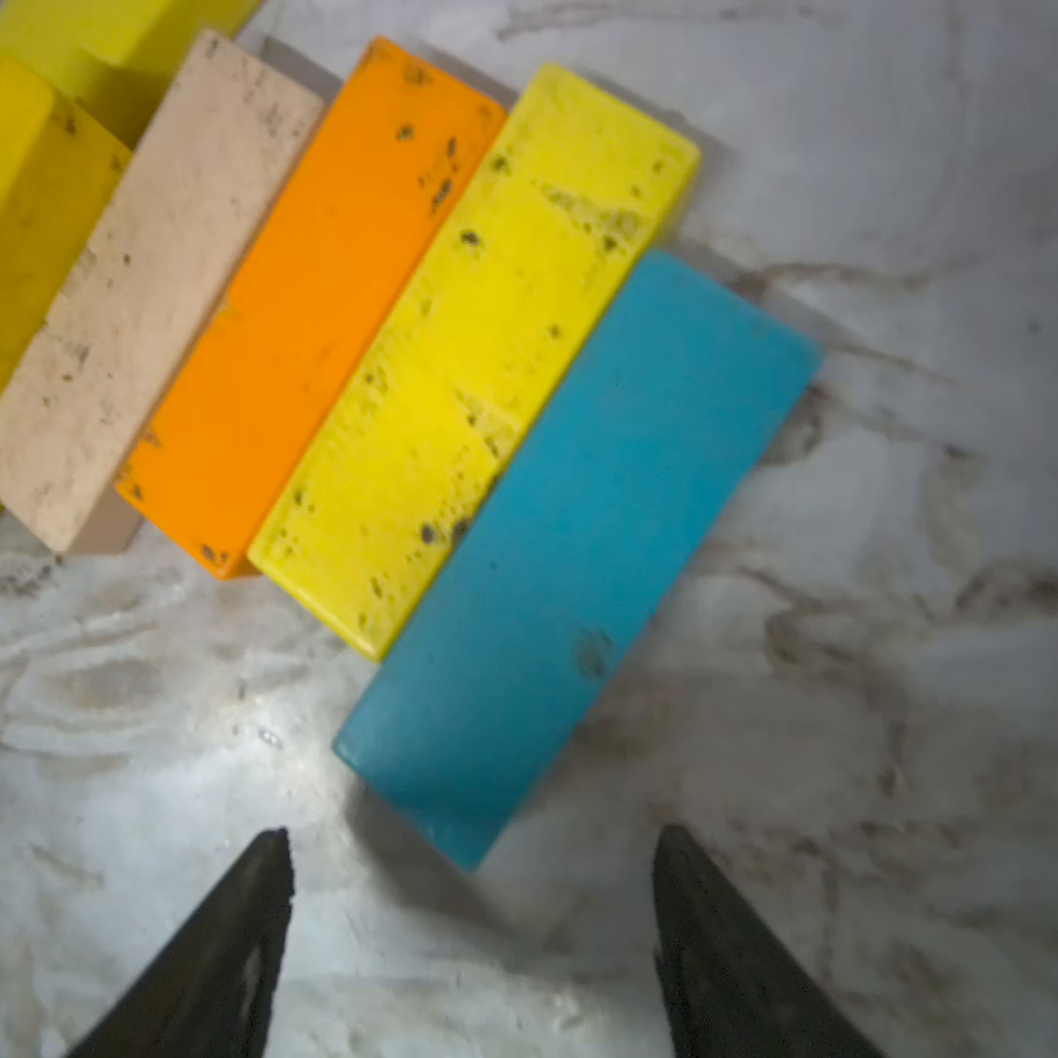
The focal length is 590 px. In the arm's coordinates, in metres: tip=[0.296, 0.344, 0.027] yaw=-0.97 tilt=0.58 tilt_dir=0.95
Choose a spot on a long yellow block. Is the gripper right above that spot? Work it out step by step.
Long yellow block: pixel (577, 189)
Where the gripper would land: (477, 863)
Error right in the picture ≈ 0.017 m
Error up in the picture ≈ 0.099 m
Picture right, in the arm's axes = (cos(yaw), sin(yaw)) = (cos(-0.97), sin(-0.97)) = (0.565, -0.825)
Picture up, in the arm's axes = (-sin(yaw), cos(yaw)) = (0.825, 0.565)
Move = error right × picture right + error up × picture up = 0.017 × (0.565, -0.825) + 0.099 × (0.825, 0.565) = (0.091, 0.042) m
Goal = tip + move = (0.296, 0.344) + (0.091, 0.042) = (0.387, 0.386) m
Distance to move = √(0.091² + 0.042²) = 0.100 m
Lined up (within 0.02 m)? 0.100 ≥ 0.02, so no
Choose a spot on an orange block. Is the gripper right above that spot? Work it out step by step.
Orange block: pixel (406, 130)
Where the gripper would land: (477, 863)
Error right in the picture ≈ -0.011 m
Error up in the picture ≈ 0.111 m
Picture right, in the arm's axes = (cos(yaw), sin(yaw)) = (cos(-0.97), sin(-0.97)) = (0.565, -0.825)
Picture up, in the arm's axes = (-sin(yaw), cos(yaw)) = (0.825, 0.565)
Move = error right × picture right + error up × picture up = -0.011 × (0.565, -0.825) + 0.111 × (0.825, 0.565) = (0.085, 0.072) m
Goal = tip + move = (0.296, 0.344) + (0.085, 0.072) = (0.381, 0.416) m
Distance to move = √(0.085² + 0.072²) = 0.111 m
Lined up (within 0.02 m)? 0.111 ≥ 0.02, so no
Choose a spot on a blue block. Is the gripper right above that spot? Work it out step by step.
Blue block: pixel (689, 376)
Where the gripper would land: (477, 863)
Error right in the picture ≈ 0.033 m
Error up in the picture ≈ 0.071 m
Picture right, in the arm's axes = (cos(yaw), sin(yaw)) = (cos(-0.97), sin(-0.97)) = (0.565, -0.825)
Picture up, in the arm's axes = (-sin(yaw), cos(yaw)) = (0.825, 0.565)
Move = error right × picture right + error up × picture up = 0.033 × (0.565, -0.825) + 0.071 × (0.825, 0.565) = (0.077, 0.013) m
Goal = tip + move = (0.296, 0.344) + (0.077, 0.013) = (0.373, 0.357) m
Distance to move = √(0.077² + 0.013²) = 0.078 m
Lined up (within 0.02 m)? 0.078 ≥ 0.02, so no
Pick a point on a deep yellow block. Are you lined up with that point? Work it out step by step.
Deep yellow block: pixel (107, 49)
Where the gripper would land: (477, 863)
Error right in the picture ≈ -0.069 m
Error up in the picture ≈ 0.132 m
Picture right, in the arm's axes = (cos(yaw), sin(yaw)) = (cos(-0.97), sin(-0.97)) = (0.565, -0.825)
Picture up, in the arm's axes = (-sin(yaw), cos(yaw)) = (0.825, 0.565)
Move = error right × picture right + error up × picture up = -0.069 × (0.565, -0.825) + 0.132 × (0.825, 0.565) = (0.070, 0.132) m
Goal = tip + move = (0.296, 0.344) + (0.070, 0.132) = (0.366, 0.476) m
Distance to move = √(0.070² + 0.132²) = 0.149 m
Lined up (within 0.02 m)? 0.149 ≥ 0.02, so no
